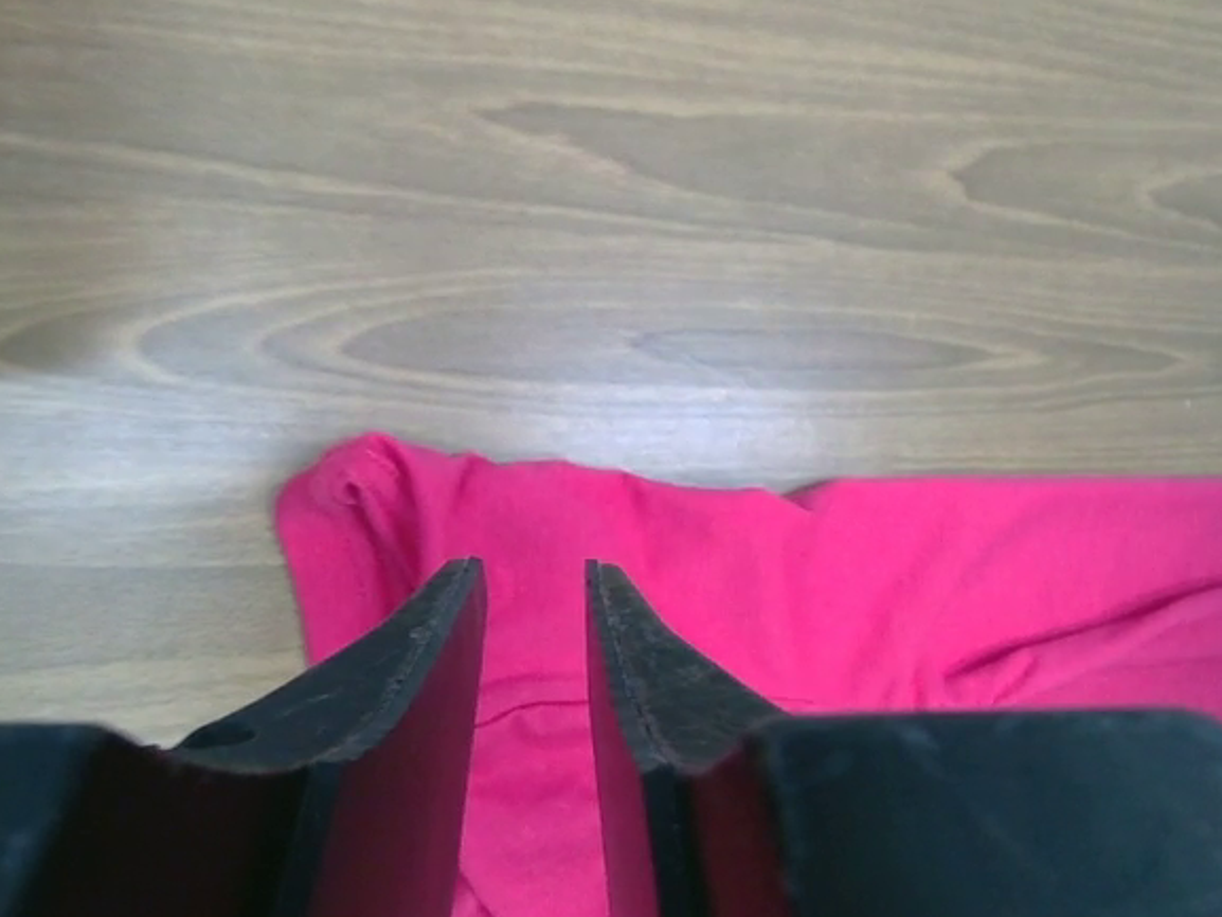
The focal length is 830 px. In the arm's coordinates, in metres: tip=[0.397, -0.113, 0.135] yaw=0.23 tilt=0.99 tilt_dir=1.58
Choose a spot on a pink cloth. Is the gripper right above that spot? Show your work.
Pink cloth: pixel (835, 604)
Where the gripper would land: (432, 561)
Error right in the image ≈ 0.147 m
Error up in the image ≈ -0.018 m
Image right, in the arm's axes = (cos(yaw), sin(yaw)) = (cos(0.23), sin(0.23)) = (0.974, 0.228)
Image up, in the arm's axes = (-sin(yaw), cos(yaw)) = (-0.228, 0.974)
Move = error right × image right + error up × image up = 0.147 × (0.974, 0.228) + (-0.018) × (-0.228, 0.974) = (0.147, 0.016) m
Target = tip + move = (0.397, -0.113) + (0.147, 0.016) = (0.544, -0.097) m
Distance to move = √(0.147² + 0.016²) = 0.148 m
Lined up (within 0.02 m)? 0.148 ≥ 0.02, so no
